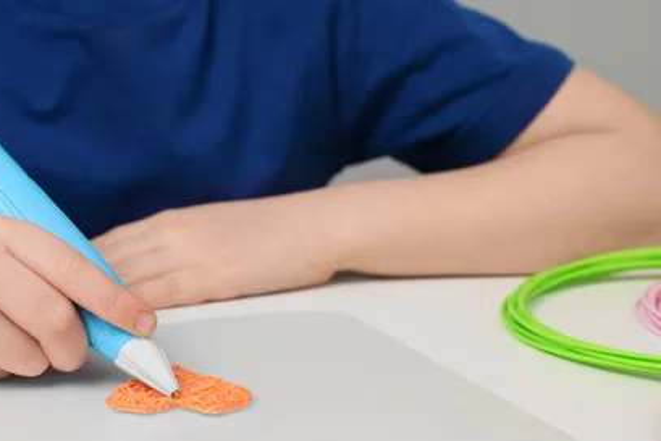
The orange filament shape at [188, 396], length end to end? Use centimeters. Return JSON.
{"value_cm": 5.6}
